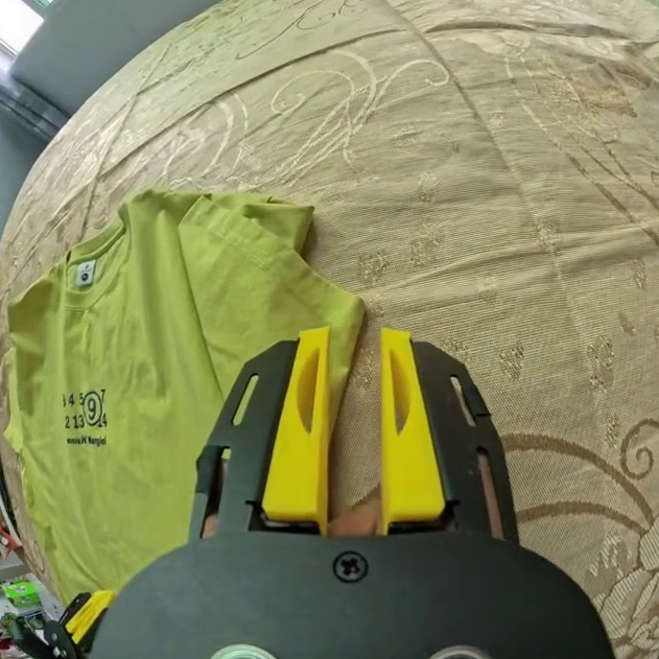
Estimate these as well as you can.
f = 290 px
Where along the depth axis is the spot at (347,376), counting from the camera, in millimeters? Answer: 201
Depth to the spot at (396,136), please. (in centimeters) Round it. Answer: 23
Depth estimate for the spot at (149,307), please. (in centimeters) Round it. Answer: 28
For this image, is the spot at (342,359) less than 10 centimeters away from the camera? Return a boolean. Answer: false
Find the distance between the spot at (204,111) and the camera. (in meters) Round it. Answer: 0.35
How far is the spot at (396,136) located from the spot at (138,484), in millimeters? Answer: 426
